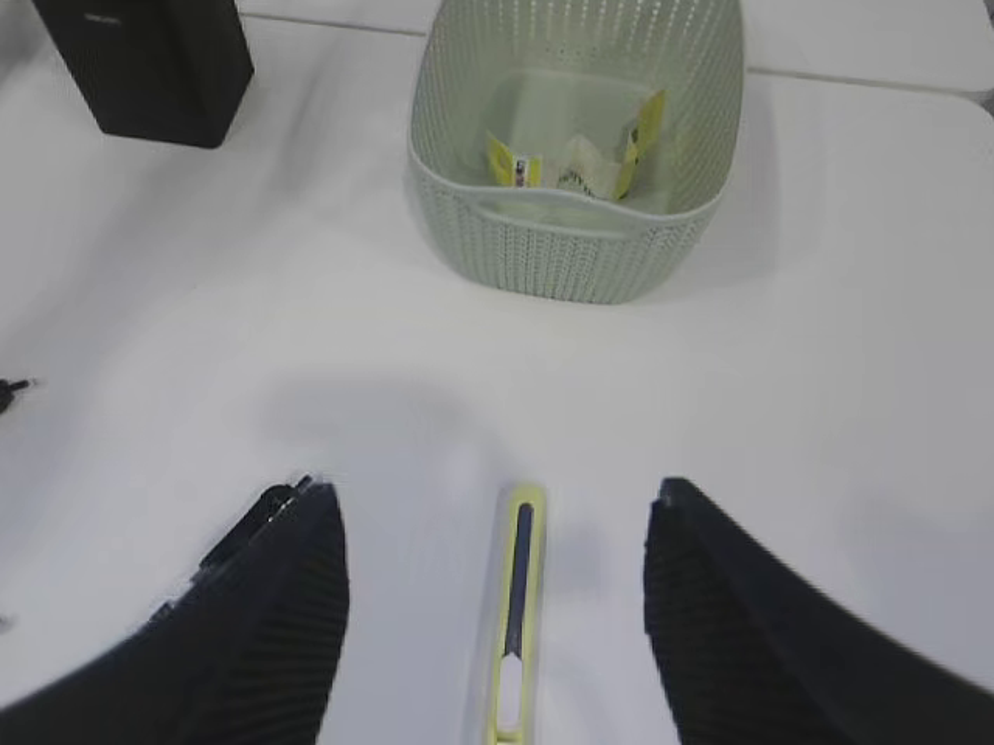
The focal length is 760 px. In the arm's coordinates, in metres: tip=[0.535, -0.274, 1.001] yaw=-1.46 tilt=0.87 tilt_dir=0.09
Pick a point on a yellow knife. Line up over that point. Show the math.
Yellow knife: pixel (516, 607)
Spot straight below the gripper: (473, 632)
Gap right in the image ≈ 0.018 m
Gap up in the image ≈ 0.008 m
Image right, in the arm's axes = (cos(yaw), sin(yaw)) = (cos(-1.46), sin(-1.46)) = (0.111, -0.994)
Image up, in the arm's axes = (-sin(yaw), cos(yaw)) = (0.994, 0.111)
Move = gap right × image right + gap up × image up = 0.018 × (0.111, -0.994) + 0.008 × (0.994, 0.111) = (0.010, -0.017) m
Target = tip + move = (0.535, -0.274) + (0.010, -0.017) = (0.545, -0.291) m
Length of the move = √(0.010² + (-0.017)²) = 0.01972 m
Lined up already (within 0.02 m)? 0.01972 < 0.02, so yes
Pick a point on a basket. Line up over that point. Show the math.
Basket: pixel (575, 233)
Spot straight below the gripper: (473, 632)
Gap right in the image ≈ 0.045 m
Gap up in the image ≈ 0.159 m
Image right, in the arm's axes = (cos(yaw), sin(yaw)) = (cos(-1.46), sin(-1.46)) = (0.111, -0.994)
Image up, in the arm's axes = (-sin(yaw), cos(yaw)) = (0.994, 0.111)
Move = gap right × image right + gap up × image up = 0.045 × (0.111, -0.994) + 0.159 × (0.994, 0.111) = (0.163, -0.027) m
Target = tip + move = (0.535, -0.274) + (0.163, -0.027) = (0.698, -0.301) m
Length of the move = √(0.163² + (-0.027)²) = 0.165 m
Lined up already (within 0.02 m)? 0.165 ≥ 0.02, so no
